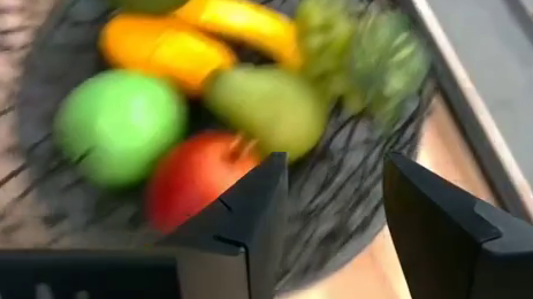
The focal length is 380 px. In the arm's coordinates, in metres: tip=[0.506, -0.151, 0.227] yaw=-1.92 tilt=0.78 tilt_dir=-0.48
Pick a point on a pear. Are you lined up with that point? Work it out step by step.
Pear: at (265, 100)
Spot straight below the gripper: (287, 234)
Error right in the picture ≈ -0.023 m
Error up in the picture ≈ 0.078 m
Picture right, in the arm's axes = (cos(yaw), sin(yaw)) = (cos(-1.92), sin(-1.92)) = (-0.342, -0.940)
Picture up, in the arm's axes = (-sin(yaw), cos(yaw)) = (0.940, -0.342)
Move = error right × picture right + error up × picture up = -0.023 × (-0.342, -0.940) + 0.078 × (0.940, -0.342) = (0.081, -0.005) m
Goal = tip + move = (0.506, -0.151) + (0.081, -0.005) = (0.587, -0.156) m
Length of the move = √(0.081² + (-0.005)²) = 0.081 m
Lined up (within 0.02 m)? 0.081 ≥ 0.02, so no
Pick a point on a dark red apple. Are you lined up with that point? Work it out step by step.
Dark red apple: at (211, 160)
Spot straight below the gripper: (287, 234)
Error right in the picture ≈ -0.055 m
Error up in the picture ≈ 0.037 m
Picture right, in the arm's axes = (cos(yaw), sin(yaw)) = (cos(-1.92), sin(-1.92)) = (-0.342, -0.940)
Picture up, in the arm's axes = (-sin(yaw), cos(yaw)) = (0.940, -0.342)
Move = error right × picture right + error up × picture up = -0.055 × (-0.342, -0.940) + 0.037 × (0.940, -0.342) = (0.054, 0.039) m
Goal = tip + move = (0.506, -0.151) + (0.054, 0.039) = (0.560, -0.112) m
Length of the move = √(0.054² + 0.039²) = 0.067 m
Lined up (within 0.02 m)? 0.067 ≥ 0.02, so no
